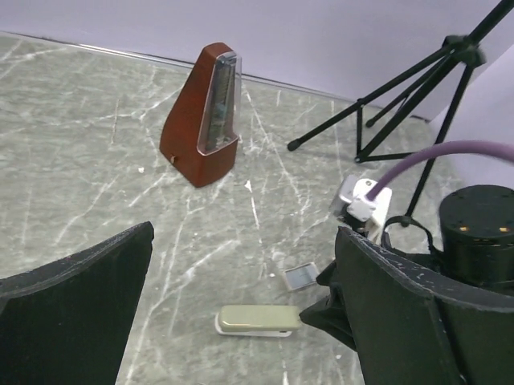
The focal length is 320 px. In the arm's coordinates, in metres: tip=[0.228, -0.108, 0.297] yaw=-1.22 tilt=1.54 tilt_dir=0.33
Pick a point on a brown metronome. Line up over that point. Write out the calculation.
Brown metronome: at (198, 138)
Spot straight below the gripper: (160, 348)
Gap right in the picture ≈ -0.008 m (measured parallel to the ground, though from here the point appears right of the landing spot)
Gap up in the picture ≈ 0.258 m
Picture right, in the arm's axes = (cos(yaw), sin(yaw)) = (cos(-1.22), sin(-1.22)) = (0.344, -0.939)
Picture up, in the arm's axes = (-sin(yaw), cos(yaw)) = (0.939, 0.344)
Move = gap right * picture right + gap up * picture up = -0.008 * (0.344, -0.939) + 0.258 * (0.939, 0.344) = (0.240, 0.096) m
Goal = tip + move = (0.228, -0.108) + (0.240, 0.096) = (0.468, -0.012) m
Distance to move = sqrt(0.240^2 + 0.096^2) = 0.258 m
Lined up to begin with (within 0.02 m)? 0.258 >= 0.02, so no
